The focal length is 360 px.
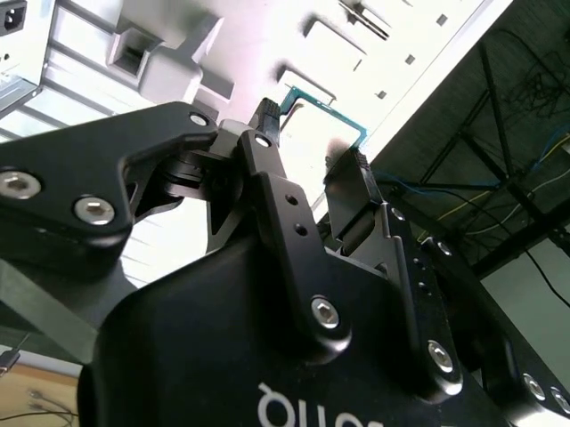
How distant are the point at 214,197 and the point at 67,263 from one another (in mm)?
56

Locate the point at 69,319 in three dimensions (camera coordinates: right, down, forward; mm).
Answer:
(-38, 19, 61)

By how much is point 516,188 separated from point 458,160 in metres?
0.31

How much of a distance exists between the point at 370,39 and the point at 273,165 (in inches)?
10.26

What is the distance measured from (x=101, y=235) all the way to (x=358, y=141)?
4.65 inches

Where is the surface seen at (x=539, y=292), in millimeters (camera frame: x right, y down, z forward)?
(880, 275, 1198)

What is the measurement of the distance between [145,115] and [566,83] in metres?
1.53

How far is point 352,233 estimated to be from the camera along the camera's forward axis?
137 millimetres

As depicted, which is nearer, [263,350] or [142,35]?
[263,350]

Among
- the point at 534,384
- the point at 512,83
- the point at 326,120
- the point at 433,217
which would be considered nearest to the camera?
the point at 534,384

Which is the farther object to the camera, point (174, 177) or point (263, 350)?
point (174, 177)

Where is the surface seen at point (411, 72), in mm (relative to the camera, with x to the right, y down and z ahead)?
(124, -135, 339)

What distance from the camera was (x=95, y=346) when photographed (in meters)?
0.06

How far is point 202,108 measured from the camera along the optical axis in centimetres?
34.1

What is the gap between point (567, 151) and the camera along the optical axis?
4.331ft

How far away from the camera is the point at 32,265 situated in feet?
0.21

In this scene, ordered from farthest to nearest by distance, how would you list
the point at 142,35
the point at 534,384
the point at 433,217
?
the point at 433,217 > the point at 142,35 > the point at 534,384

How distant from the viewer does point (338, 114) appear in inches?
5.79

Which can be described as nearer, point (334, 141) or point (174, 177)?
point (174, 177)

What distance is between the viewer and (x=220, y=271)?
7.3cm

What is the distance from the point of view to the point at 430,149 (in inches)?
51.80

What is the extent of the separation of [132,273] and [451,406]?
50.6 cm

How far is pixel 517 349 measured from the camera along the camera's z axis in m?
0.10
